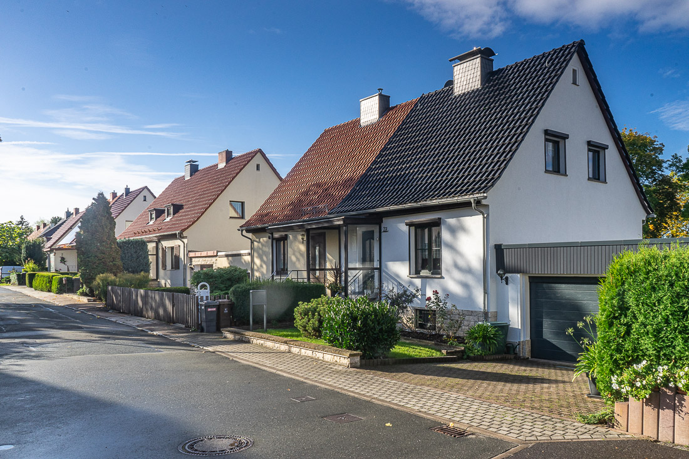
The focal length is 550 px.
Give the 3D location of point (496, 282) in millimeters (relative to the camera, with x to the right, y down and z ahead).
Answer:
(3992, 1399, 14430)

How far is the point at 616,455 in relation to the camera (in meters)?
6.01

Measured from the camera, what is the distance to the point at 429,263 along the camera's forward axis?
16.4 meters

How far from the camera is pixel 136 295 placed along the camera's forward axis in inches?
885

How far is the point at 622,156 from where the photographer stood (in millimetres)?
19562

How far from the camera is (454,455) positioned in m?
6.02

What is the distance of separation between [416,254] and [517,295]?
145 inches

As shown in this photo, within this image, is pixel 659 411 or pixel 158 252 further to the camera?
pixel 158 252

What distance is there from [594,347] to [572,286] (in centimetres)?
554

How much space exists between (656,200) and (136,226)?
3323 cm

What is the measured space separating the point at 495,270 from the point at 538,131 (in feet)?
15.5

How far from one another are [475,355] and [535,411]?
544 centimetres

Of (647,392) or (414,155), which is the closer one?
(647,392)

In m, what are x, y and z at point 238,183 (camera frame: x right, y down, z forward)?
(-6.43, -2.78, 33.44)

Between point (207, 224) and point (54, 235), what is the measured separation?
34.6 m

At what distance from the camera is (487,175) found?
585 inches

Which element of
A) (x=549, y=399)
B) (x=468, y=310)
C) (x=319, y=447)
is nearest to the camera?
(x=319, y=447)

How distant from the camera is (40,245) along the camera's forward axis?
191 ft

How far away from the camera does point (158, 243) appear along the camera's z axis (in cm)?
3512

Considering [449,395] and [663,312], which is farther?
[449,395]

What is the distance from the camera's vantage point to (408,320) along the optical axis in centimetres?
1650

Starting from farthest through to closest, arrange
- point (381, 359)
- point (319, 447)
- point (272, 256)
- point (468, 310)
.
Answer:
point (272, 256) → point (468, 310) → point (381, 359) → point (319, 447)

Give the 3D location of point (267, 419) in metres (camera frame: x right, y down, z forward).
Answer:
(-1.03, 2.53, 7.30)
